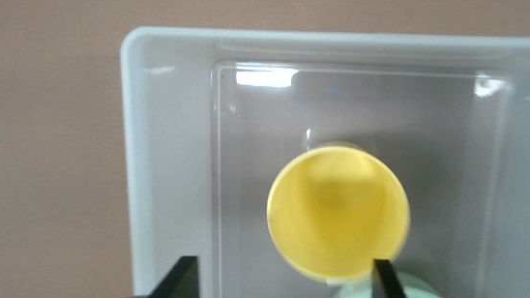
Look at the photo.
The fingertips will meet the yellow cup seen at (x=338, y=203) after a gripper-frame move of 32mm right, 6mm up and 124mm forward.
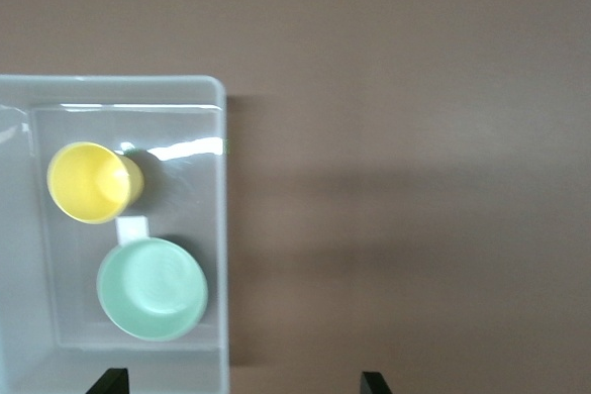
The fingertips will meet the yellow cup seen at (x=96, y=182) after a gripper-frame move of 189mm left, 108mm up and 290mm forward.
